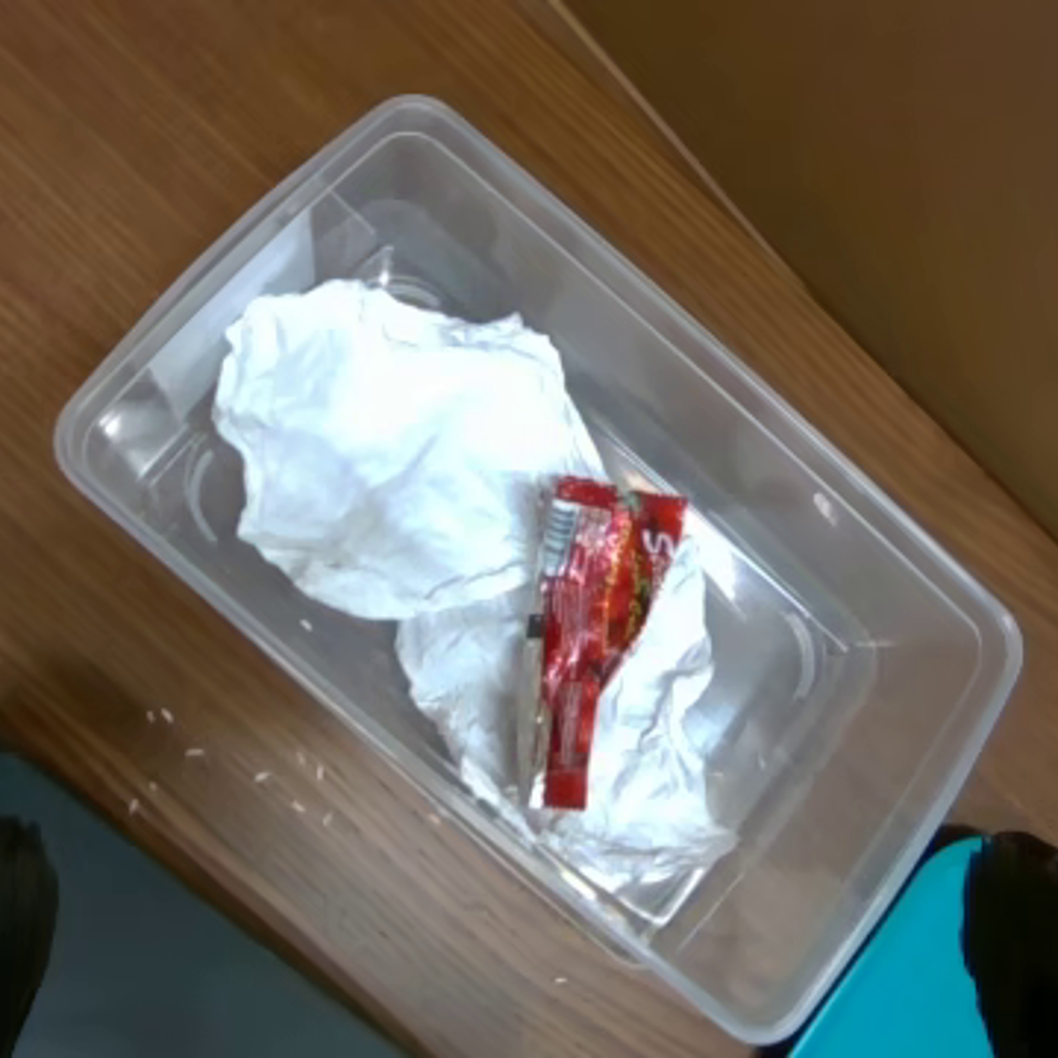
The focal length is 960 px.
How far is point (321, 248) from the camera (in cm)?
37.9
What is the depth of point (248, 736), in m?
0.394
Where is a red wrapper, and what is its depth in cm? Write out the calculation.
Position in the image: (612, 530)
Edge pixels: (563, 806), (620, 491)
Span in the image = √((620 - 563)² + (806 - 491)²) = 320 px
Actual span ≈ 13.2 cm
Depth = focal length × actual span / span in the image = 960 × 13.2 / 320 = 39.6 cm
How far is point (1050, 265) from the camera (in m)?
0.390
